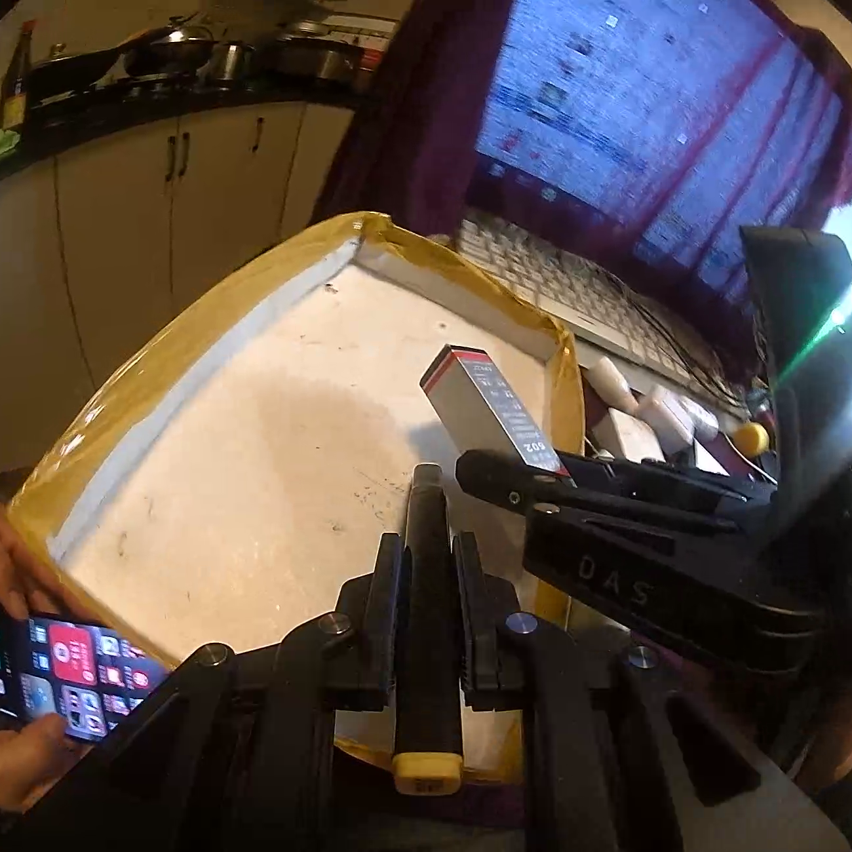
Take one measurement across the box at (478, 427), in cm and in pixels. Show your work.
Actual span ≈ 3.4 cm
Opposite edges: (454, 444), (520, 399)
Span in the image = √((520 - 454)² + (444 - 399)²) = 80 px
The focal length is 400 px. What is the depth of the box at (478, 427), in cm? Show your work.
Distance = focal length × actual span / span in the image = 400 × 3.4 / 80 = 17.0 cm
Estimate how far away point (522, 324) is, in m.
0.282
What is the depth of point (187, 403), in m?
0.160
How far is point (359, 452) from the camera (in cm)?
18.0
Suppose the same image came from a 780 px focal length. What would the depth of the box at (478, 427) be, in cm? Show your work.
Distance = focal length × actual span / span in the image = 780 × 3.4 / 80 = 33.1 cm
